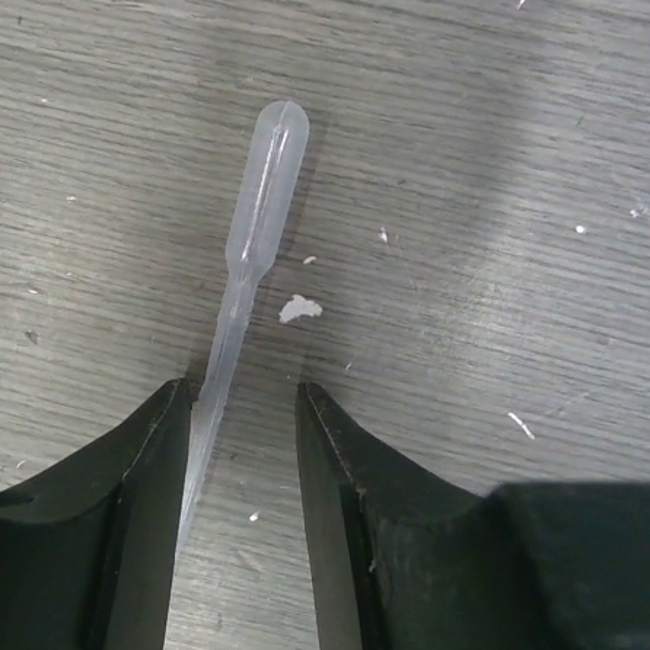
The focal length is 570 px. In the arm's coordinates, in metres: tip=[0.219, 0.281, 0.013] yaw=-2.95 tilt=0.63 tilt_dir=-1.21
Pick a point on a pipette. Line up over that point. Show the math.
Pipette: at (282, 127)
Spot straight below the gripper: (243, 391)
Error right in the image ≈ 0.010 m
Error up in the image ≈ 0.066 m
Image right, in the arm's axes = (cos(yaw), sin(yaw)) = (cos(-2.95), sin(-2.95)) = (-0.982, -0.190)
Image up, in the arm's axes = (-sin(yaw), cos(yaw)) = (0.190, -0.982)
Move = error right × image right + error up × image up = 0.010 × (-0.982, -0.190) + 0.066 × (0.190, -0.982) = (0.003, -0.067) m
New position = tip + move = (0.219, 0.281) + (0.003, -0.067) = (0.222, 0.214) m
Distance to move = √(0.003² + (-0.067)²) = 0.067 m
Lined up already (within 0.02 m)? 0.067 ≥ 0.02, so no
